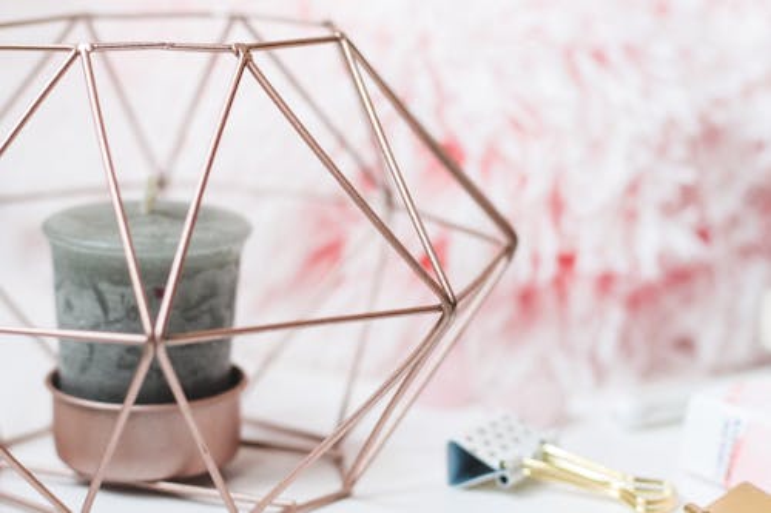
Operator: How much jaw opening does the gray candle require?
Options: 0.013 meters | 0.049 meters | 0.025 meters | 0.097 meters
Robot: 0.049 meters
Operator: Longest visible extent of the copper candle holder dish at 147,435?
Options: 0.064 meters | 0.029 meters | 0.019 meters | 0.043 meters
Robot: 0.043 meters
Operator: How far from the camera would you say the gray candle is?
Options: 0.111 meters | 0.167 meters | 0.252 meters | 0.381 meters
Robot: 0.381 meters
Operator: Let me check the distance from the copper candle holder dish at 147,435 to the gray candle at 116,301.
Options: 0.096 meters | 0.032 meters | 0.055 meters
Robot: 0.032 meters
